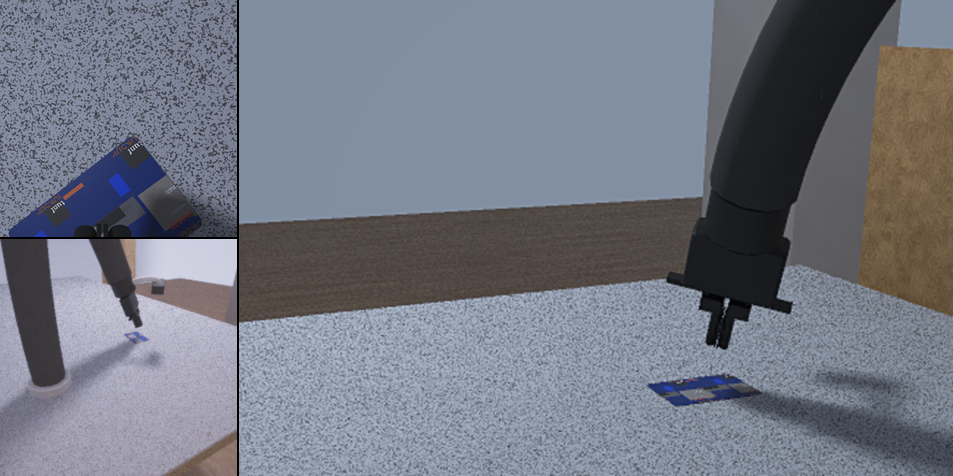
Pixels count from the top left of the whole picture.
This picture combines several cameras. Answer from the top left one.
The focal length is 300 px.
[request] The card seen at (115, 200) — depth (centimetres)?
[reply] 15.1 cm
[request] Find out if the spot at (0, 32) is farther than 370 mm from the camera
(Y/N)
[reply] N
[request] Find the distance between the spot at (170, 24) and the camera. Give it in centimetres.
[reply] 14.5 cm
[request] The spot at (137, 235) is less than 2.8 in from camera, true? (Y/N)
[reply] N
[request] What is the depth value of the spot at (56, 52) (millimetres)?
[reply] 152 mm
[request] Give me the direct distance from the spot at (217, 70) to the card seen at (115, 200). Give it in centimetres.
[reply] 7.9 cm
